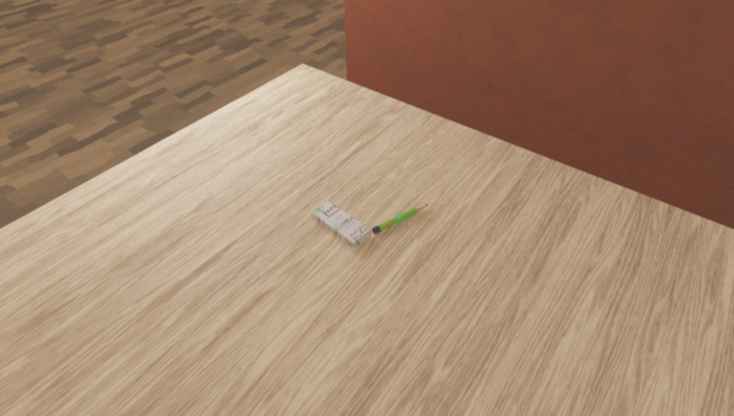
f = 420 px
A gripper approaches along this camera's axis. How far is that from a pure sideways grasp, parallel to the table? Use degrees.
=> 45°
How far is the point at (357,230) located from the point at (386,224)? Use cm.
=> 4.5 centimetres
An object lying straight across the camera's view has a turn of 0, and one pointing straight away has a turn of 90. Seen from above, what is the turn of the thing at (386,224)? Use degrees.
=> 33°
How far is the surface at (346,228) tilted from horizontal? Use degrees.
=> 0°
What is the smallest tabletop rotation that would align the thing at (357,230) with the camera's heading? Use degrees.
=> 47°
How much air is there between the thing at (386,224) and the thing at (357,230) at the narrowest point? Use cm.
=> 0.6 centimetres
